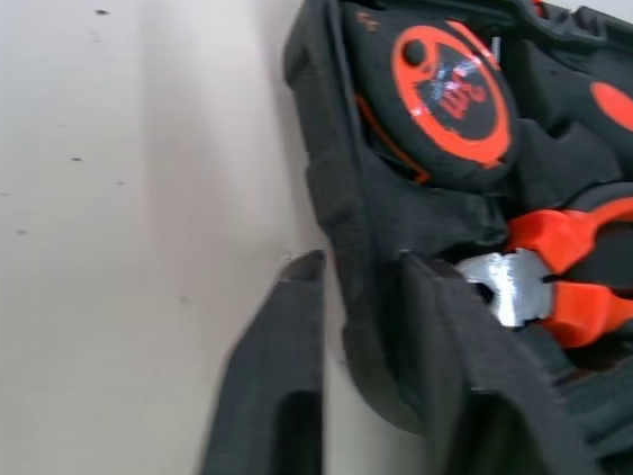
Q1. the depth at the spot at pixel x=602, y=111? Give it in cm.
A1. 14.1 centimetres

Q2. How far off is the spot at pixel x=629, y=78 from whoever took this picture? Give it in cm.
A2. 16.2 centimetres

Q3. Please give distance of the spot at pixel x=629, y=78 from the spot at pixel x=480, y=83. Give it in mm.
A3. 84 millimetres

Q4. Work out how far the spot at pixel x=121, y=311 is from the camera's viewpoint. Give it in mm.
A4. 106 millimetres

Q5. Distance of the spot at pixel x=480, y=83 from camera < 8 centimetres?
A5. nope

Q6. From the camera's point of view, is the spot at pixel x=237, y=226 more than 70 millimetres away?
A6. yep

